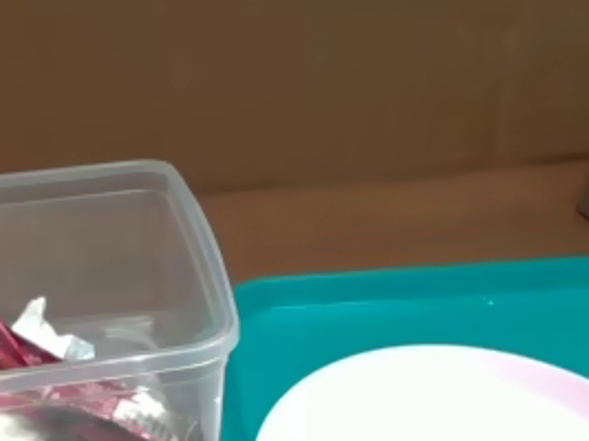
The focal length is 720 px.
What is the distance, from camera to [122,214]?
0.391 meters

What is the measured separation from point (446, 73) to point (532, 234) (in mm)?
157

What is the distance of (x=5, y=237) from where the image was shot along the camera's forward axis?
0.380m

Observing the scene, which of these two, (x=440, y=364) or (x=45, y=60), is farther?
(x=45, y=60)

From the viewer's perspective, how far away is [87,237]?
1.291ft

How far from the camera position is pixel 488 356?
0.376 m

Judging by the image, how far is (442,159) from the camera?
66.7cm

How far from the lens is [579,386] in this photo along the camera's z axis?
358mm

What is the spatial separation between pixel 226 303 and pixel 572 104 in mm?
501

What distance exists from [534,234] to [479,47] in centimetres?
16.8

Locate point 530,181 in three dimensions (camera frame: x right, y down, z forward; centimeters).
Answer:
(19.4, -3.1, 65.2)

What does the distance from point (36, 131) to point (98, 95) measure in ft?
0.195

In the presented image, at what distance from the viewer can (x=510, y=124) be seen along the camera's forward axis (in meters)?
0.668

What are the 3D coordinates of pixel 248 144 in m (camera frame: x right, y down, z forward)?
(-0.042, -0.064, 0.618)

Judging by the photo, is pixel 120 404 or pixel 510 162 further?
pixel 510 162

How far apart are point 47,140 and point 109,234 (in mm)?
219

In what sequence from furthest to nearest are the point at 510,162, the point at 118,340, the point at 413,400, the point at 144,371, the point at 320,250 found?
the point at 510,162, the point at 320,250, the point at 118,340, the point at 413,400, the point at 144,371

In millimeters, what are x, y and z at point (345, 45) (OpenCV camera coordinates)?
(37, -139, 600)

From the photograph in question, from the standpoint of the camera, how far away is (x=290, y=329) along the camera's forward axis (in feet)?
1.411

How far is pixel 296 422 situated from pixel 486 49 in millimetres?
410

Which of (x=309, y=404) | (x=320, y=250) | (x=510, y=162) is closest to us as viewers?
(x=309, y=404)

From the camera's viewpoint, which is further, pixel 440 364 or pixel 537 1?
pixel 537 1

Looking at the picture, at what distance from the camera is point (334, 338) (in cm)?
42.5
